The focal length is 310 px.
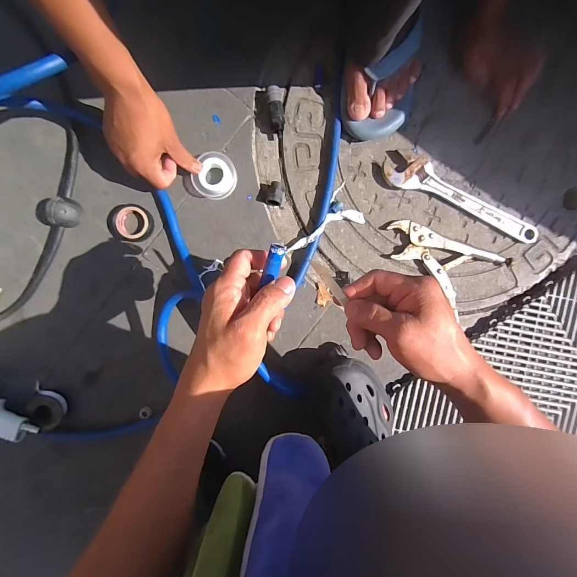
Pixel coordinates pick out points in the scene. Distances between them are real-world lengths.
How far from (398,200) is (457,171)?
11.9 cm

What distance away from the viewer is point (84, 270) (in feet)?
1.671

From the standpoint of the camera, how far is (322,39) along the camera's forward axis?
19.81 inches

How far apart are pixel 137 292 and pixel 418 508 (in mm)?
475

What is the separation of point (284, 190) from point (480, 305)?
0.412 m

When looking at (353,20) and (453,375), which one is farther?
(353,20)

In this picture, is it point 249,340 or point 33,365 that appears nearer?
point 249,340

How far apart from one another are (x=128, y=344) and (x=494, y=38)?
2.611ft

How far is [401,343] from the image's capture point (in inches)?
10.41

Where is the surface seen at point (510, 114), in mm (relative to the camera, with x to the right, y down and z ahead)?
(396, -310, 549)

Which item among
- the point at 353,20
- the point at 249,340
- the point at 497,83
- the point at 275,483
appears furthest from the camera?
the point at 497,83

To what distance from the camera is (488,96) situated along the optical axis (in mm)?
535

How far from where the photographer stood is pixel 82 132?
0.499 meters

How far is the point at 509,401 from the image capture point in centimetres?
26.5

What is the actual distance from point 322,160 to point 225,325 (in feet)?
1.295

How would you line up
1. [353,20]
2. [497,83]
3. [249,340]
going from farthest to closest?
1. [497,83]
2. [353,20]
3. [249,340]

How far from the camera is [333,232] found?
0.537 metres

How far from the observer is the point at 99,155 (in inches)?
20.08

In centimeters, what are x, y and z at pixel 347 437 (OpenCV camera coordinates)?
(8.8, 22.4, 46.2)

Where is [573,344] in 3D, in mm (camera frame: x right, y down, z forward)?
(516, 102, 559)

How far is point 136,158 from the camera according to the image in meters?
0.428

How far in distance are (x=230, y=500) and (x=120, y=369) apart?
0.336 meters

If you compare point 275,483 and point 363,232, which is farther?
point 363,232
